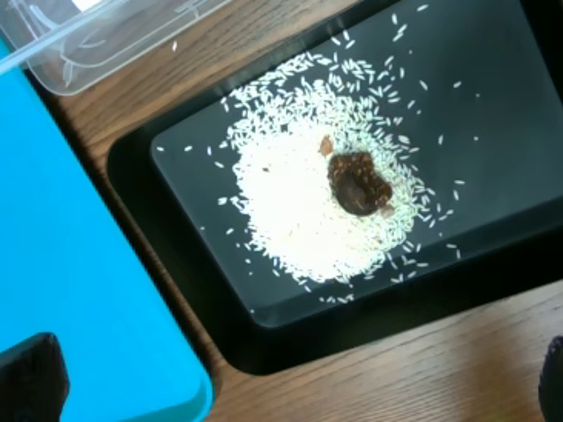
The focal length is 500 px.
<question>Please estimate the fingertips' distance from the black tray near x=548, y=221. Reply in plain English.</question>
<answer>The straight-line distance between the gripper tips and the black tray is 0.264 meters.</answer>
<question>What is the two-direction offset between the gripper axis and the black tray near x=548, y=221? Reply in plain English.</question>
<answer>To center the black tray near x=548, y=221 on the tool axis, the gripper moves 0.153 meters right and 0.080 meters down.</answer>
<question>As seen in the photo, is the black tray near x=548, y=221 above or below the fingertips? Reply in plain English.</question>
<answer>In the photo, the black tray near x=548, y=221 is above the fingertips.</answer>
